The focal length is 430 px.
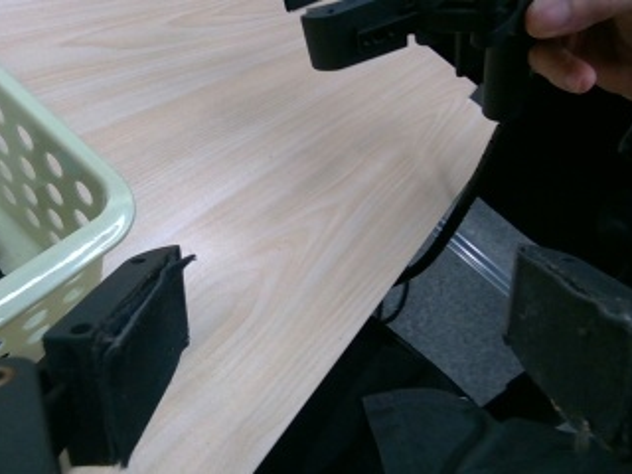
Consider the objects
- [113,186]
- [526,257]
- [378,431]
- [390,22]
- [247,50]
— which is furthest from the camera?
[247,50]

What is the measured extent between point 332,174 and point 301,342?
0.435 ft

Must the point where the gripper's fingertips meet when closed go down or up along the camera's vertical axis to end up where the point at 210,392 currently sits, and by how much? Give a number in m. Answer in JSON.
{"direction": "down", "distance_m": 0.063}

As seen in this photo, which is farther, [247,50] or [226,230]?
[247,50]

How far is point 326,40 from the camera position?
0.174 metres

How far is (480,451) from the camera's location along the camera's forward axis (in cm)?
31.8

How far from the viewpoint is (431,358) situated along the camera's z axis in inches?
42.47

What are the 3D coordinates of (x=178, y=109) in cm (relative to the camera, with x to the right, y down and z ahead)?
(-9.1, -8.5, 28.4)

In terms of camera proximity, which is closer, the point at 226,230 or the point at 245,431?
the point at 245,431

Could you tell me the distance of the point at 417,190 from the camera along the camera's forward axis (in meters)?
0.341

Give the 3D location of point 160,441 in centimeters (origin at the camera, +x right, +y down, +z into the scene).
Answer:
(-6.4, 8.4, 17.5)

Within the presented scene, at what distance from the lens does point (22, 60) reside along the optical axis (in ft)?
0.833

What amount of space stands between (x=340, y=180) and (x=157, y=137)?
126 millimetres

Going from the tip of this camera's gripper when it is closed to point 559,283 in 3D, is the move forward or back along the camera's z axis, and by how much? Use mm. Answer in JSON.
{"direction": "back", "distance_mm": 36}

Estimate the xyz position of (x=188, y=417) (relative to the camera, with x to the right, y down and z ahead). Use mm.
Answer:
(-55, 78, 184)

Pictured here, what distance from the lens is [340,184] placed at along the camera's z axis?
308 mm

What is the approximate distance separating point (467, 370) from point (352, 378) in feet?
2.845

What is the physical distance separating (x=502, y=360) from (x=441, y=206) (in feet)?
3.246

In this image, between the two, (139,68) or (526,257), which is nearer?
(526,257)

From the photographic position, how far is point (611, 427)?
0.066 m

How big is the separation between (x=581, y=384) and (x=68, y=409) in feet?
0.269

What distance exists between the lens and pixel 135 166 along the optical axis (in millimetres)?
245

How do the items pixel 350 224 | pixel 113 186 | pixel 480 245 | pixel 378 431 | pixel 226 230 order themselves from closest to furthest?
pixel 113 186 < pixel 226 230 < pixel 350 224 < pixel 378 431 < pixel 480 245

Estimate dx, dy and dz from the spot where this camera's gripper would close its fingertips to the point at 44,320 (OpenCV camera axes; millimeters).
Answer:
(-107, 23, 39)

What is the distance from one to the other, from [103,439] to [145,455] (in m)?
0.125

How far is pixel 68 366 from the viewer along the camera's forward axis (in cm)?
6.2

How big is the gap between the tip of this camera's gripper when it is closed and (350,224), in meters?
0.177
